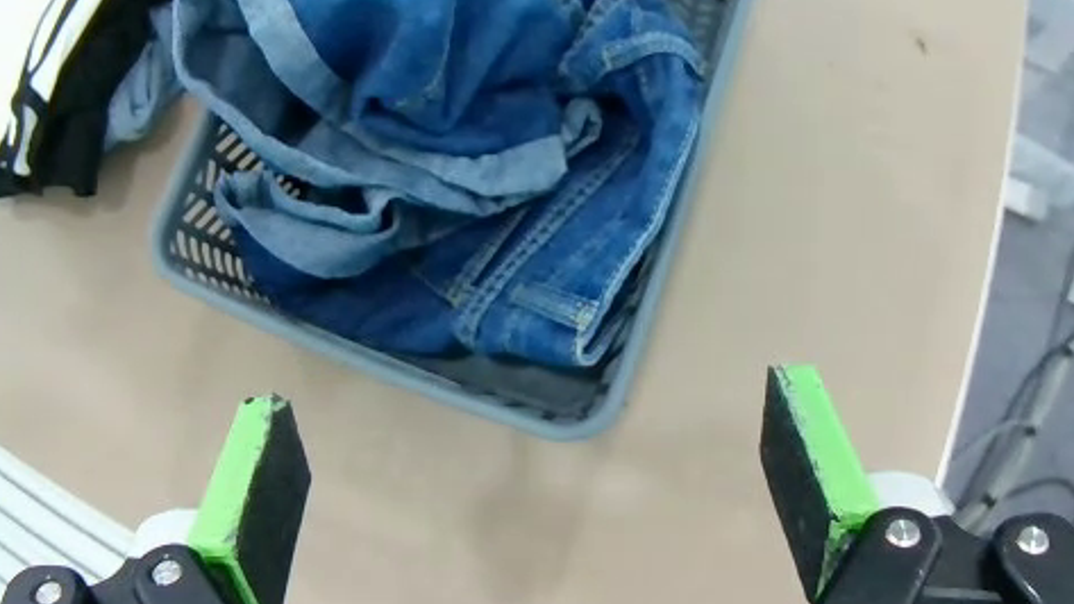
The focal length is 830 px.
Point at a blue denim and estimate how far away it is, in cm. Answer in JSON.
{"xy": [541, 112], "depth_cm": 42.5}
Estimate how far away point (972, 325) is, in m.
0.443
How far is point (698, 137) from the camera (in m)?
0.349
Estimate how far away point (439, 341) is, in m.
0.414
